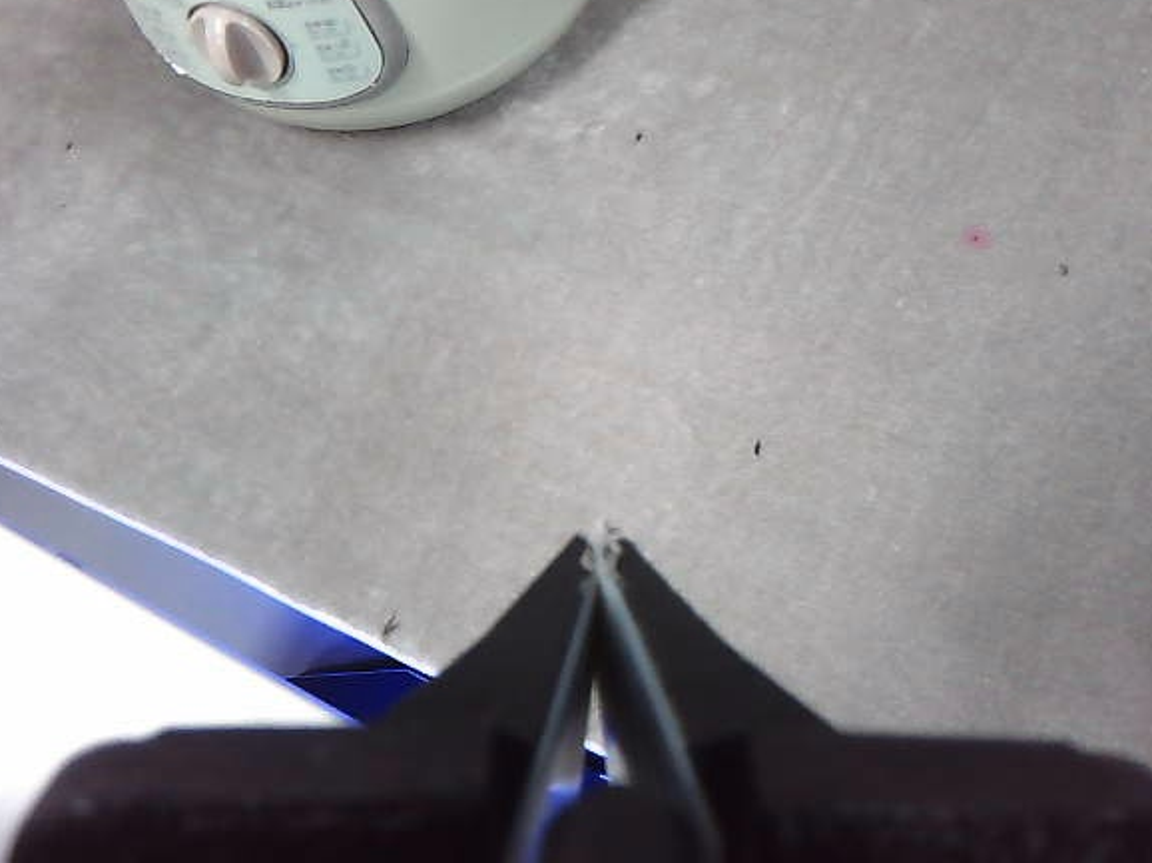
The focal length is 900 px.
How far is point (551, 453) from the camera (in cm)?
37.1
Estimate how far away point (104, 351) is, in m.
0.415
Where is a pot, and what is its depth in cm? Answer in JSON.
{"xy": [435, 8], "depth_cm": 36.3}
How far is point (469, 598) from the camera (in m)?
0.352
